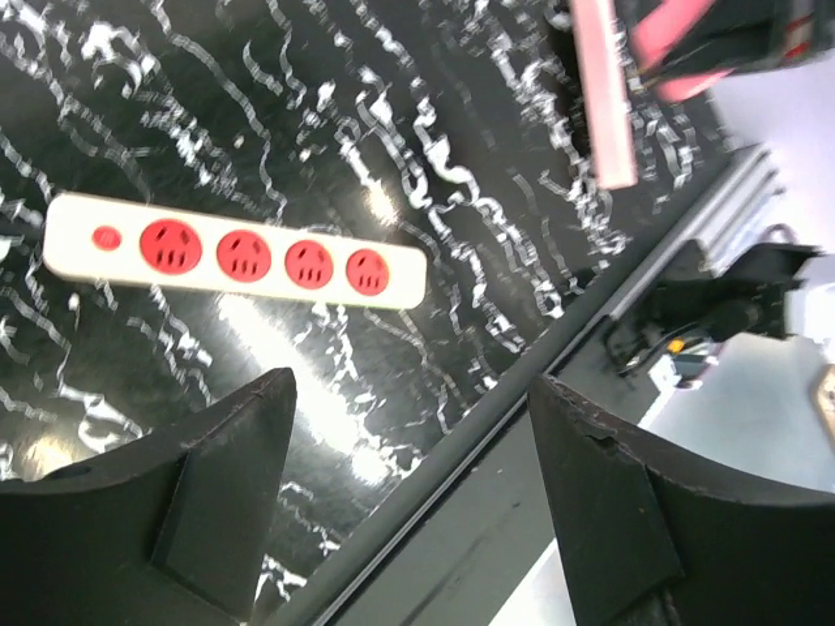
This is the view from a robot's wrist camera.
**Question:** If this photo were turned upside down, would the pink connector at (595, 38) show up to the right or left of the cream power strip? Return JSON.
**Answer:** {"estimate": "left"}

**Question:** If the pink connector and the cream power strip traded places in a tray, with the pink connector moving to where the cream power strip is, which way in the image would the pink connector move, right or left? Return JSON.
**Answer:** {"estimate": "left"}

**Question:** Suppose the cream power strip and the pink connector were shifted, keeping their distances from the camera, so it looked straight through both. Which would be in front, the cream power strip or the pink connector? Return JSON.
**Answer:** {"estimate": "the cream power strip"}

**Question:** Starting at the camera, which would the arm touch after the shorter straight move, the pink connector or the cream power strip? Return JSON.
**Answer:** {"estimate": "the cream power strip"}

